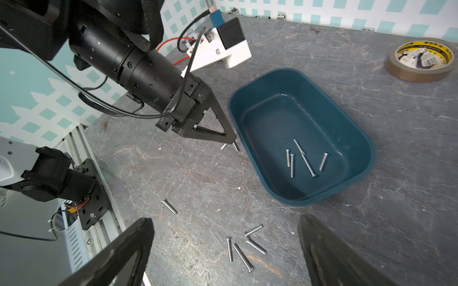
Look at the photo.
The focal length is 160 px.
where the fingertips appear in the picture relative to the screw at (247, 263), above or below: Above
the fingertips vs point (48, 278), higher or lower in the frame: Higher
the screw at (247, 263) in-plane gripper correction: Right by 32 millimetres / down by 188 millimetres
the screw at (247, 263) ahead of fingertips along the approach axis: 80 millimetres
